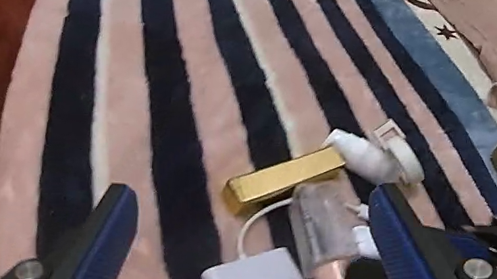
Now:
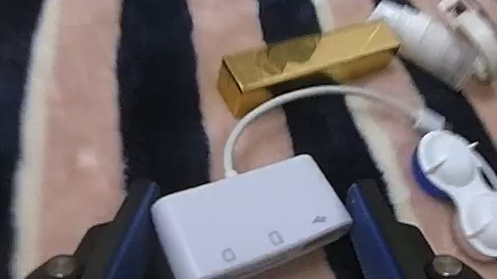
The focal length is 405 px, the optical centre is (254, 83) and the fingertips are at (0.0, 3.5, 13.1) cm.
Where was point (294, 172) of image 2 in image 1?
[278, 257]
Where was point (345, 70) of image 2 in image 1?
[309, 182]
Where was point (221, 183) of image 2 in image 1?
[235, 262]
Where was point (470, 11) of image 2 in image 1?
[399, 135]
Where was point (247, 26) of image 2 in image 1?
[240, 151]
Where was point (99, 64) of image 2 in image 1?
[140, 178]
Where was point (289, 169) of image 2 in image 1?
[274, 255]
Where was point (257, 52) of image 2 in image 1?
[250, 175]
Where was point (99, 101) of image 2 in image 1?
[144, 205]
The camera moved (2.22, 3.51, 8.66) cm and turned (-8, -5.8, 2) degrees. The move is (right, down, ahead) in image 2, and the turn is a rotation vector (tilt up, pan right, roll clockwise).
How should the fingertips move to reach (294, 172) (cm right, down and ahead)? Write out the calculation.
Same point in image 1: (278, 257)
Lens distortion: noticeable, but triangulation still works here
Corrected for the turn = (278, 257) rotated by (8, 5.8, -2) degrees = (322, 193)
Parallax in x = 322 - 294 = 28 px
Pixels from centre = 322 - 254 = 68 px
Depth = (focal length * move right - pixels from centre * move ahead) / parallax = (405 * 2.22 - 68 * 8.66) / 28 = (899.1 - 588.88) / 28 = 310.22 / 28 = 11.1 cm
Right of the camera = (x - centre x) * depth / focal length = (294 - 254) * 11.1 / 405 = 1.1 cm
Down from the camera = (y - centre y) * depth / focal length = (172 - 83) * 11.1 / 405 = 2.4 cm
From the fingertips = (right, down, depth) - fingertips = (1.1, 2.4, 11.1) - (0.0, 3.5, 13.1) = (1.1, -1.1, -2.0) cm
Is that point where the fingertips would close? maybe
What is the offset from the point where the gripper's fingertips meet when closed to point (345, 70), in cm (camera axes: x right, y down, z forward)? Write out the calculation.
Same point in image 1: (309, 182)
Lens distortion: too large to triangulate
Estimated depth ≈ 17.7 cm
Right of the camera = (x - centre x) * depth / focal length = (345 - 254) * 17.7 / 405 = 4.0 cm
Down from the camera = (y - centre y) * depth / focal length = (70 - 83) * 17.7 / 405 = -0.6 cm
From the fingertips = (right, down, depth) - fingertips = (4.0, -0.6, 17.7) - (0.0, 3.5, 13.1) = (4.0, -4.1, 4.6) cm
Is that point where the fingertips would close? no
